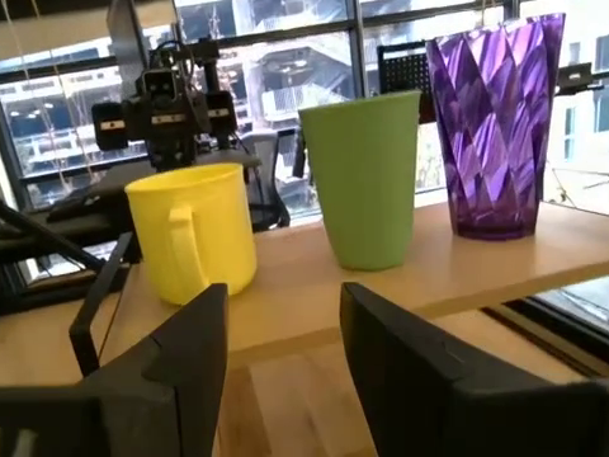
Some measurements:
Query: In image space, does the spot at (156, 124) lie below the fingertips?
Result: No.
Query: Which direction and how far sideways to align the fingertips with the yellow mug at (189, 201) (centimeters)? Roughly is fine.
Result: Just about 5 cm left.
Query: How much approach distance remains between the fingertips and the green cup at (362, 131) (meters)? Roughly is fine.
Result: Approximately 0.18 m.
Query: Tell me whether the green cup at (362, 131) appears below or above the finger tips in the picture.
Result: In the picture, the green cup at (362, 131) is above the finger tips.
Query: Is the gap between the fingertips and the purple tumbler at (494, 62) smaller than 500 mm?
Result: Yes
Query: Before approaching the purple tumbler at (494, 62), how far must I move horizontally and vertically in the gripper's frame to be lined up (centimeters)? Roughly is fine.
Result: Shift 16 cm right and 7 cm up.
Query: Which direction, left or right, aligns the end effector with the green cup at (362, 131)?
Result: Right, as far as I can tell.
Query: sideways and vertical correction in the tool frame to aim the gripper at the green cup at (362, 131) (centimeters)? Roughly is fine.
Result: Shift 6 cm right and 2 cm up.
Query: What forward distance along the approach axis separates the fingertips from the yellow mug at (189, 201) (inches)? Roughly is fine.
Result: Still 6 in.
